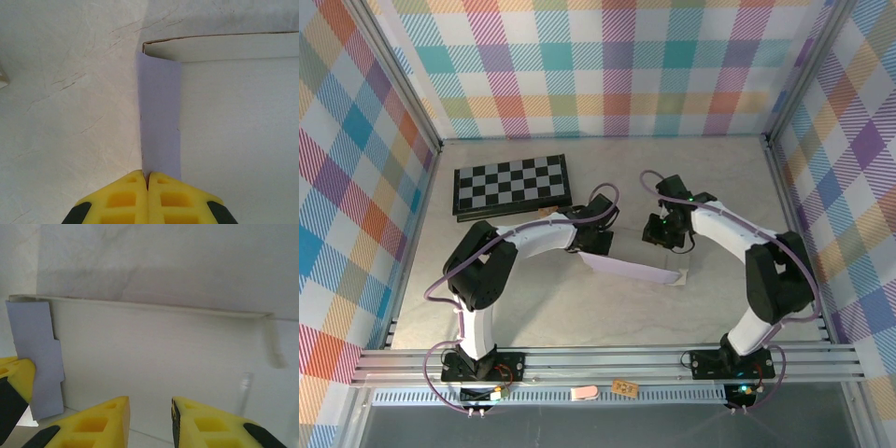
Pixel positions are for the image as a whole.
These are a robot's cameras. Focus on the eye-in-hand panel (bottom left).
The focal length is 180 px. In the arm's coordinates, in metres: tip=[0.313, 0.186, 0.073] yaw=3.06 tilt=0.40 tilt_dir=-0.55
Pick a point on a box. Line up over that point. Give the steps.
Box: pixel (154, 350)
Spot straight below the gripper: (176, 360)
Offset right in the image ≈ -0.019 m
Offset up in the image ≈ 0.007 m
Image right, in the arm's axes = (cos(yaw), sin(yaw)) = (cos(3.06), sin(3.06)) = (-0.997, 0.082)
Image up, in the arm's axes = (-sin(yaw), cos(yaw)) = (-0.082, -0.997)
Move = offset right × image right + offset up × image up = -0.019 × (-0.997, 0.082) + 0.007 × (-0.082, -0.997) = (0.018, -0.009) m
Target = tip + move = (0.313, 0.186) + (0.018, -0.009) = (0.331, 0.177) m
Length of the move = √(0.018² + (-0.009)²) = 0.02012 m
Already lined up (within 0.02 m)? 0.02012 ≥ 0.02, so no
